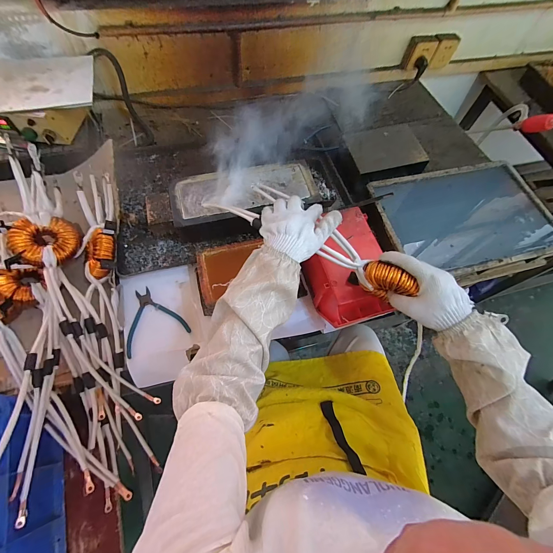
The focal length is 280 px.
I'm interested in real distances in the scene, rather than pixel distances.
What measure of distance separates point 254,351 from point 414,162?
0.70 metres

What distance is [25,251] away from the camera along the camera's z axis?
0.54m

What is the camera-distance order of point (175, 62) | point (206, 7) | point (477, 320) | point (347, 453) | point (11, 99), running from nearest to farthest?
point (477, 320) → point (347, 453) → point (11, 99) → point (206, 7) → point (175, 62)

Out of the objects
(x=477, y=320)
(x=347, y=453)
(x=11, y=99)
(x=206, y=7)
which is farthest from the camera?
(x=206, y=7)

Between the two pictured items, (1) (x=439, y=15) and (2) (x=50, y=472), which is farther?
(1) (x=439, y=15)

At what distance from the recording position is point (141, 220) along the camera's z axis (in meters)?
0.64

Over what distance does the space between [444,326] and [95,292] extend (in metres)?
0.66

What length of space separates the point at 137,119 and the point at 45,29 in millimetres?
264

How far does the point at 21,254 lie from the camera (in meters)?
0.54

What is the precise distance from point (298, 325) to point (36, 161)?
66.1 centimetres

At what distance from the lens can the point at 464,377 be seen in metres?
0.39

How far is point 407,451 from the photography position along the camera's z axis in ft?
1.64

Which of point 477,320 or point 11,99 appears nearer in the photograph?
point 477,320

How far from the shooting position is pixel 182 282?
24.96 inches

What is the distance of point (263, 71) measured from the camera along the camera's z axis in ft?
3.00

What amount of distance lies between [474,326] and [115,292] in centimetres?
64.1

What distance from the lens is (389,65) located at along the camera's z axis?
3.222 ft

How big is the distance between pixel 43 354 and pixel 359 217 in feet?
2.22

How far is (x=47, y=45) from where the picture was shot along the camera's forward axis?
72.8 cm

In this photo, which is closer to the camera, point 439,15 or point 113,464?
point 113,464

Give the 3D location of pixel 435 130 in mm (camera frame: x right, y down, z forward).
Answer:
(538, -495, 937)

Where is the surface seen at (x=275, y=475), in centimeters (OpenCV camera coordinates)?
(-0.2, 31.2, 43.3)

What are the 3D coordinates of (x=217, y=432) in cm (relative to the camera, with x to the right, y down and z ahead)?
(-5.7, 15.1, 26.9)
